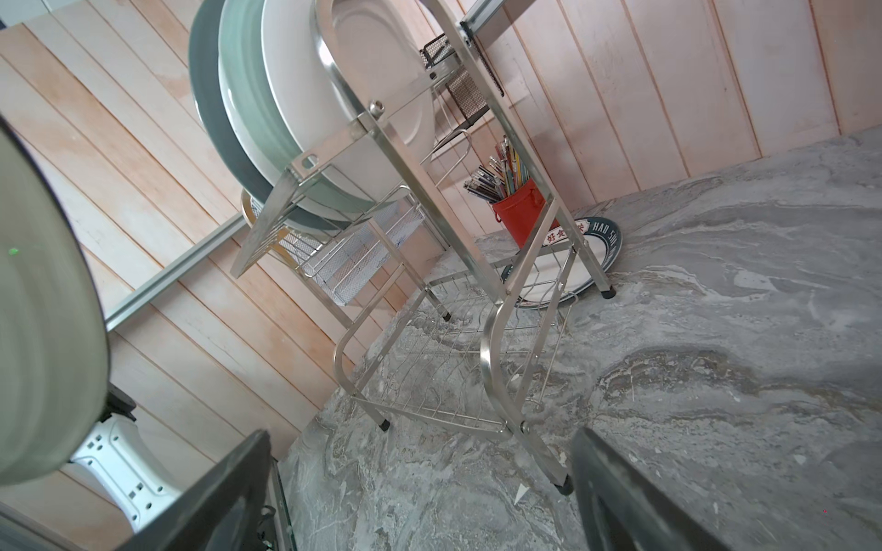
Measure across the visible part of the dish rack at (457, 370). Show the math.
Physical size ≈ 47.5 cm
Edges: (379, 426), (498, 87)
Size in the image = sqrt((498 - 379)^2 + (426 - 87)^2) = 359 px
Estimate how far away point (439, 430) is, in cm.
42.4
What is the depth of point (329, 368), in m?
0.82
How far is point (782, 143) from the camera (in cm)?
39.8
